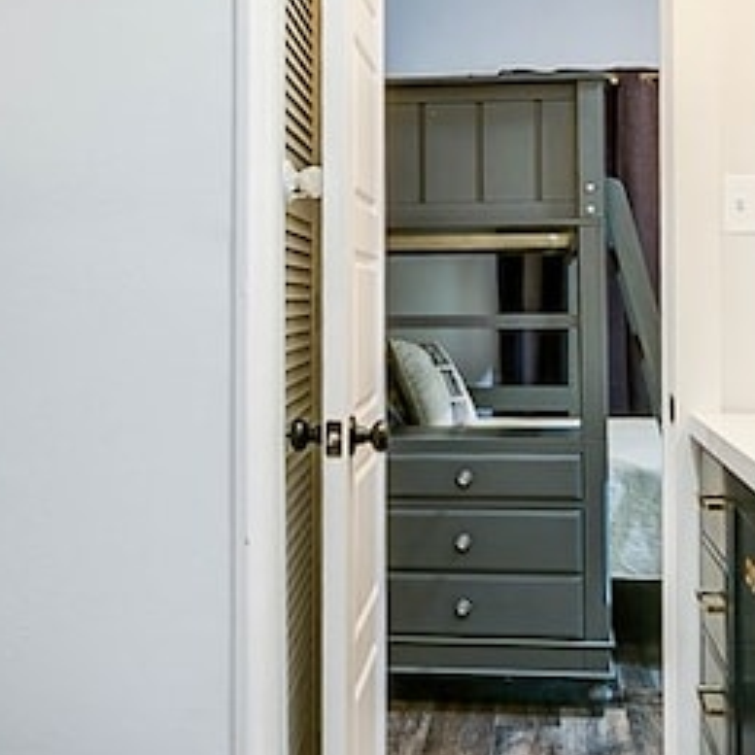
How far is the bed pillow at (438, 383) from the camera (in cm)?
412.9
